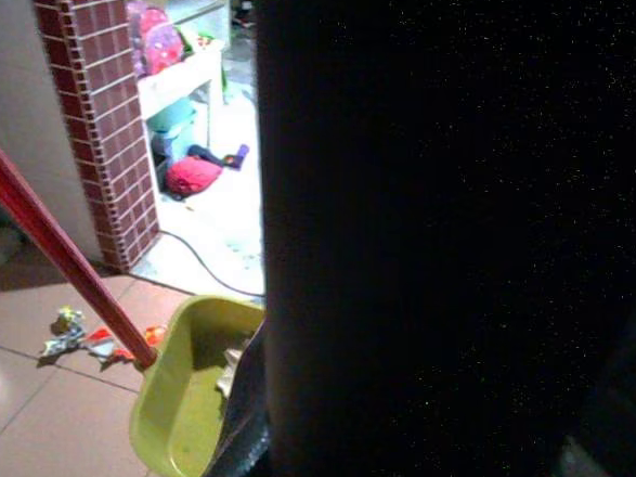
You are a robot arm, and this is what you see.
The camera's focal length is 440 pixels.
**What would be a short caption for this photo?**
Dustpan and litter near a bright doorway

**Nearer to camera: the dustpan at pixel (184, 396), or point (68, 90)?**
dustpan at pixel (184, 396)

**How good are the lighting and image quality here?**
The image is grainy and uneven, with an overexposed area in the background and a nearly black right side.

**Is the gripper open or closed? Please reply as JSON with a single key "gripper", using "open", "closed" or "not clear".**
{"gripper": "not clear"}

**How far does point (105, 11) lie from the point of view of this shot in m?**
0.78

**Are the camera and point (48, 80) separated by more than 1 m? Return a boolean.**
false

**How much farther than point (337, 352) is point (125, 132) from the camera in m?**
0.86

